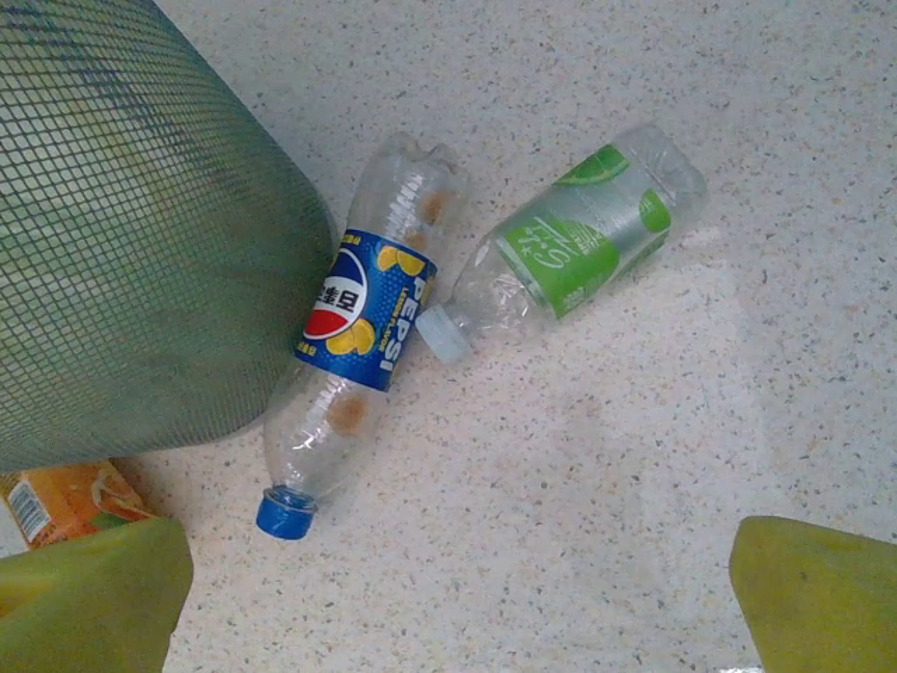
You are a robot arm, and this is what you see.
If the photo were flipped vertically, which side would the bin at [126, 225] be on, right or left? Left.
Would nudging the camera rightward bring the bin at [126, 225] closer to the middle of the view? No.
